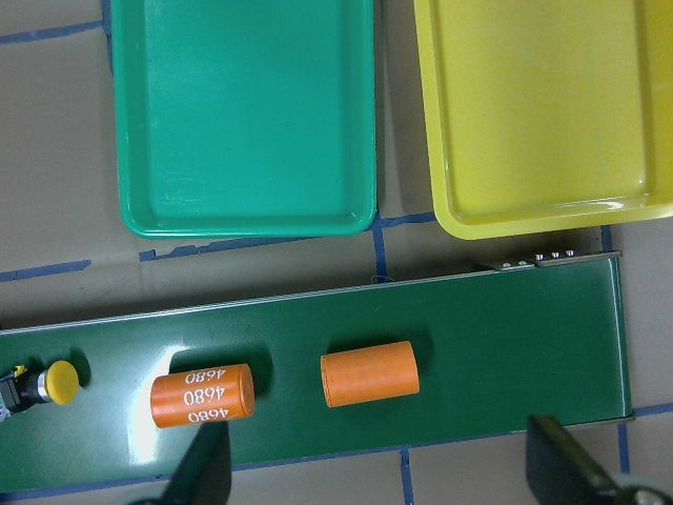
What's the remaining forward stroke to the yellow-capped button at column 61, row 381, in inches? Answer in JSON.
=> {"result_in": 10.4}
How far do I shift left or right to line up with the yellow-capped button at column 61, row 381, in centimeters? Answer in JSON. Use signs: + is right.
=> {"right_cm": -25.9}
